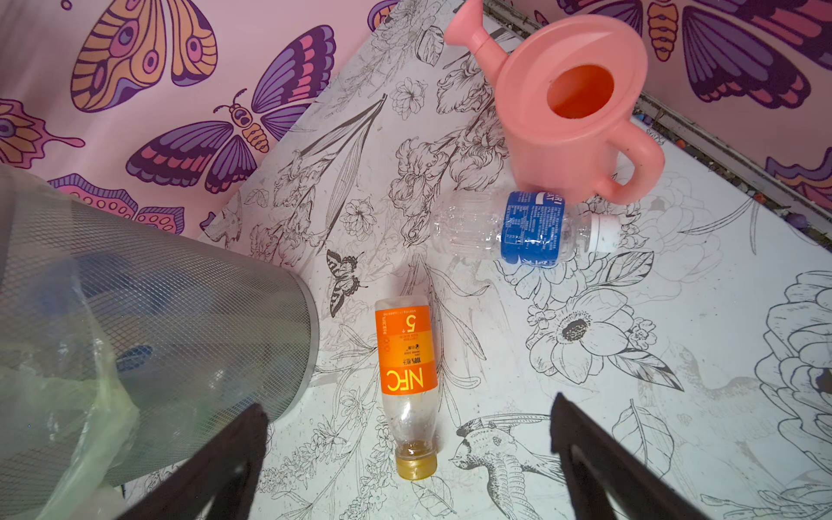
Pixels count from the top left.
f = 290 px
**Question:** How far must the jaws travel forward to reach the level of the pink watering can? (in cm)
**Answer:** 18.0 centimetres

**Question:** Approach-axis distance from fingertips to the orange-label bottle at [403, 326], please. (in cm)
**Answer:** 16.5 centimetres

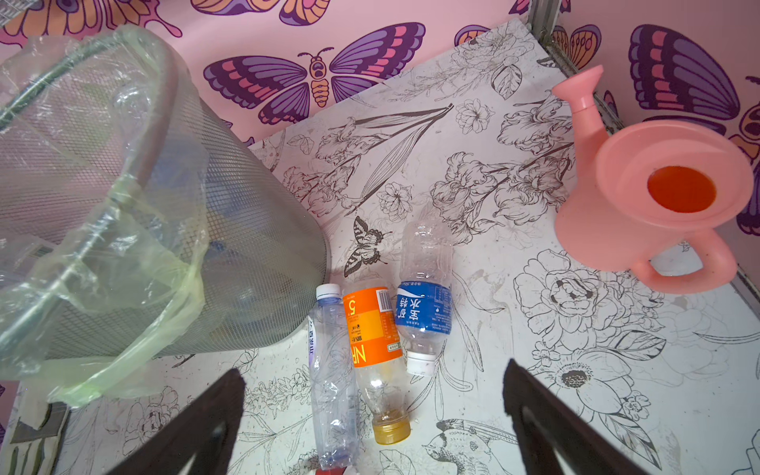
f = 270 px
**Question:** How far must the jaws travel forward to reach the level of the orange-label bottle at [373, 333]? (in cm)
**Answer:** 15.8 centimetres

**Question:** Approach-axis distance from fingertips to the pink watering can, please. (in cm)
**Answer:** 15.3 centimetres

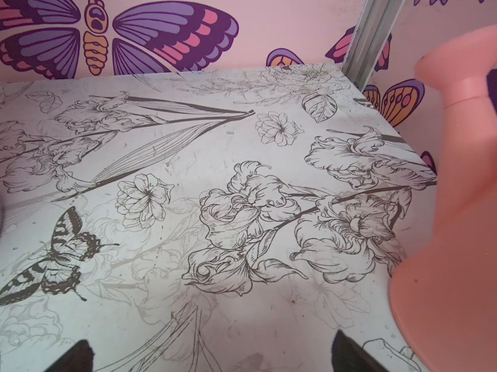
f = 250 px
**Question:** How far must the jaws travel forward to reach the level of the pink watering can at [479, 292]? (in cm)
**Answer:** 2.8 centimetres

